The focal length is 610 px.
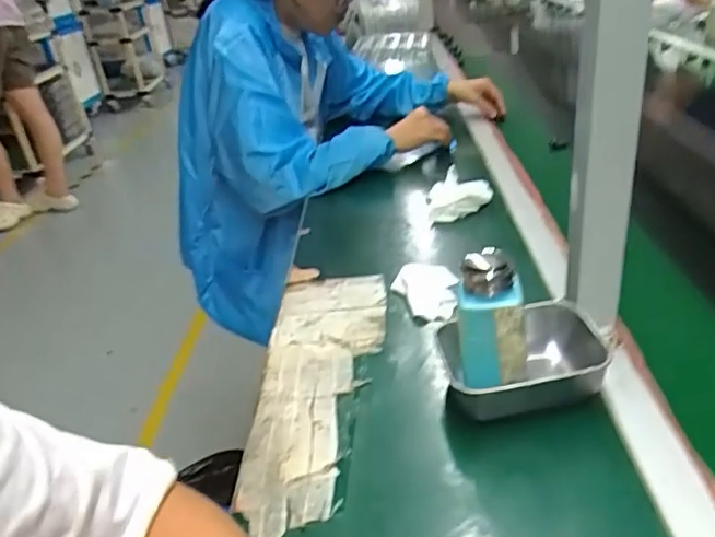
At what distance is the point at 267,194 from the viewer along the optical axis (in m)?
1.023

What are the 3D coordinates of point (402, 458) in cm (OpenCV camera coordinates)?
(3.6, 14.8, 47.1)

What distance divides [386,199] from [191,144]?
38.7 centimetres

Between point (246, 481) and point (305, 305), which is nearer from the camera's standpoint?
point (246, 481)

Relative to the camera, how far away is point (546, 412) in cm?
48.2

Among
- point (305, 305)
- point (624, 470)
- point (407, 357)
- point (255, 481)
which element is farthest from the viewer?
point (305, 305)

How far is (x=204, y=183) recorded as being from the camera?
44.93 inches

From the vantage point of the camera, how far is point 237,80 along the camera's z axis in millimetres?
993

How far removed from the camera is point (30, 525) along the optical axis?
31.0 centimetres

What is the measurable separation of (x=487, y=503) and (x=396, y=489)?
0.067m

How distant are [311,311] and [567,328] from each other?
0.284 metres

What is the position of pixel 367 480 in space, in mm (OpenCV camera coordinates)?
(8, 159, 457)

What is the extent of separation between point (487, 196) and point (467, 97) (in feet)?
1.582

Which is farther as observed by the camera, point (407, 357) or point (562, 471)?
point (407, 357)

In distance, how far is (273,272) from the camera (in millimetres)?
1118

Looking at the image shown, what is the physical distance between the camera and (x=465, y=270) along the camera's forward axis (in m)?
0.465

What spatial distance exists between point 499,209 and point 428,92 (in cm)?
53.7

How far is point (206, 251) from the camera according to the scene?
119.5 centimetres

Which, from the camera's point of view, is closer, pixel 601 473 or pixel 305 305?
pixel 601 473

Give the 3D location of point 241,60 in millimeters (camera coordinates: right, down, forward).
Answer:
(-179, -326, 1006)

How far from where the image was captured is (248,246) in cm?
112.8

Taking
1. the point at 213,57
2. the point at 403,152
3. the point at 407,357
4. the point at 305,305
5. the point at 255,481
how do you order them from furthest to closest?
the point at 403,152
the point at 213,57
the point at 305,305
the point at 407,357
the point at 255,481

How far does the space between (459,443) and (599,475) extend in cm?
11.0
